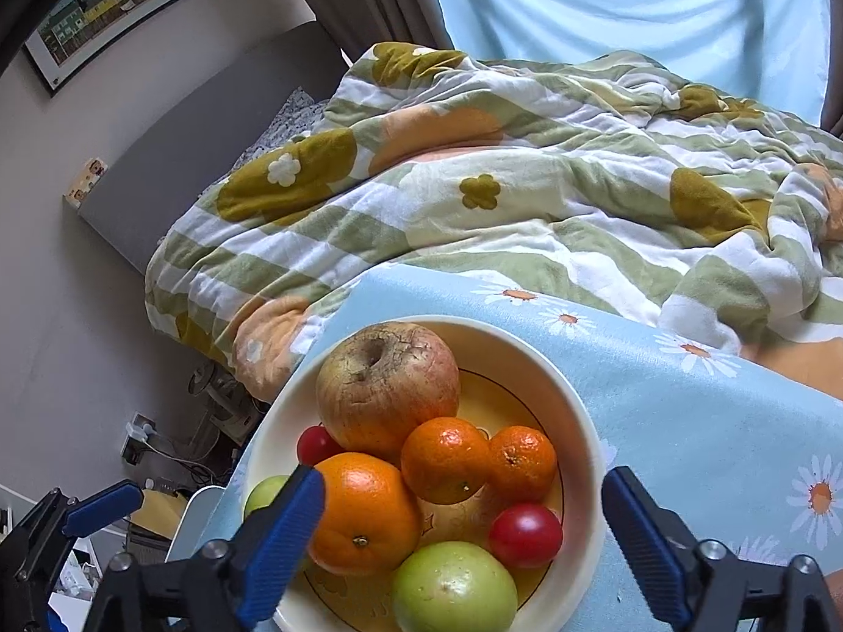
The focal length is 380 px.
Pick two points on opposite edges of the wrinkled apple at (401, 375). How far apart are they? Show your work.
Real span ≈ 6.9 cm
Edge pixels: (329, 432), (444, 342)
Apparent span = √((444 − 329)² + (432 − 342)²) = 146 px
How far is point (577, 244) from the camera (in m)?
0.468
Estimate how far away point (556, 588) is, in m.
0.138
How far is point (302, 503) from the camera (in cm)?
9.3
